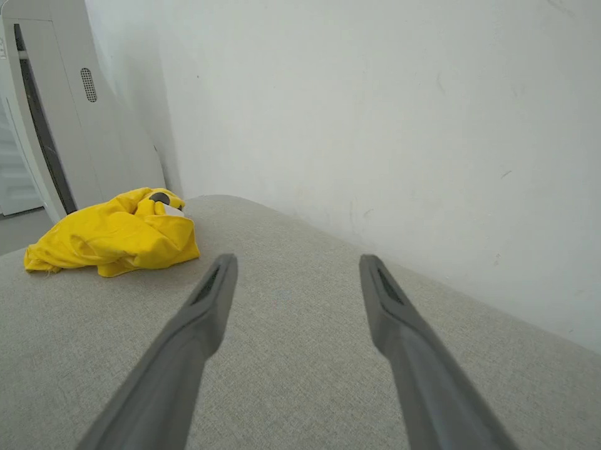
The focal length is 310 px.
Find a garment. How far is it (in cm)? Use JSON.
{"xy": [124, 235], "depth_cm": 32.0}
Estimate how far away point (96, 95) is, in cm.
83.9
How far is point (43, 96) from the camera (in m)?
0.751
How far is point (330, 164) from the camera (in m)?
0.624
